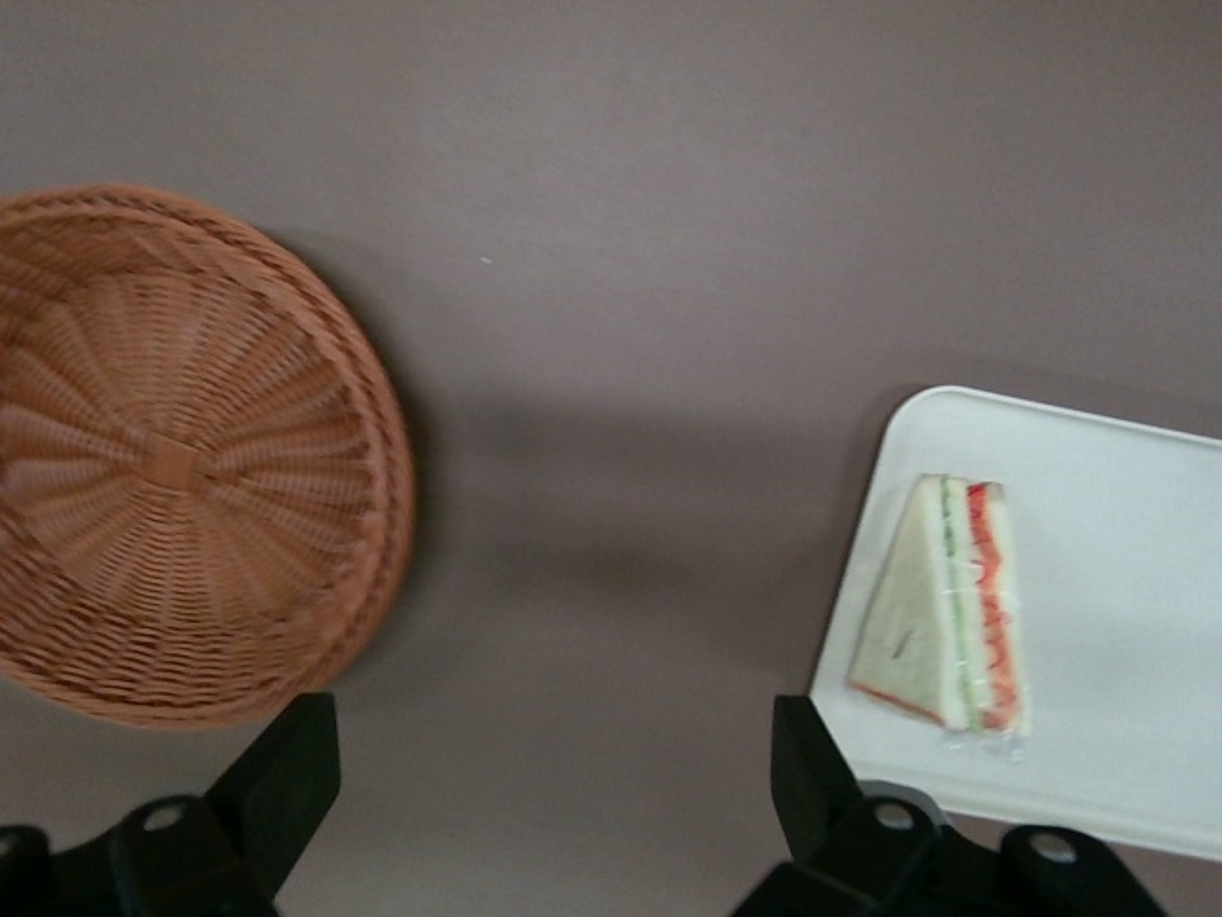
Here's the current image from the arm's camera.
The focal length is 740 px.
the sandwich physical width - 8.5cm
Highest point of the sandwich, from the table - 10.6cm
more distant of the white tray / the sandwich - the white tray
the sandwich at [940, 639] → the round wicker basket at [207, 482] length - 41.4cm
